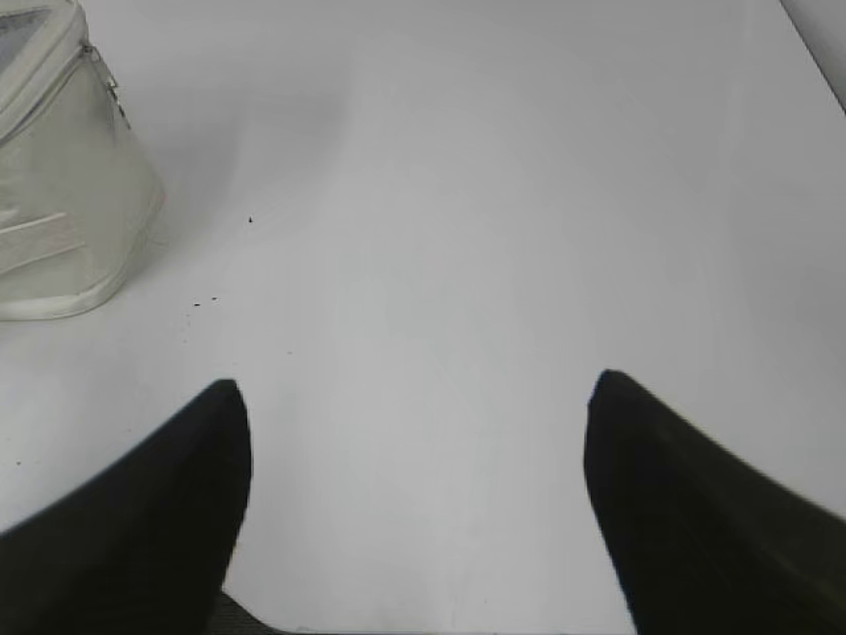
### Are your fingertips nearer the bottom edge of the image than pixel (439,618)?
No.

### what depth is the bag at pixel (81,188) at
39.1 cm.

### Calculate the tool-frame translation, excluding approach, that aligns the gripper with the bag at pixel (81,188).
It's 19.7 cm left and 3.2 cm down in the gripper's frame.

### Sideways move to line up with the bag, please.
Roughly 19.7 cm left.

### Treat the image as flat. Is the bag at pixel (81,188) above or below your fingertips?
In the image, the bag at pixel (81,188) is above the fingertips.

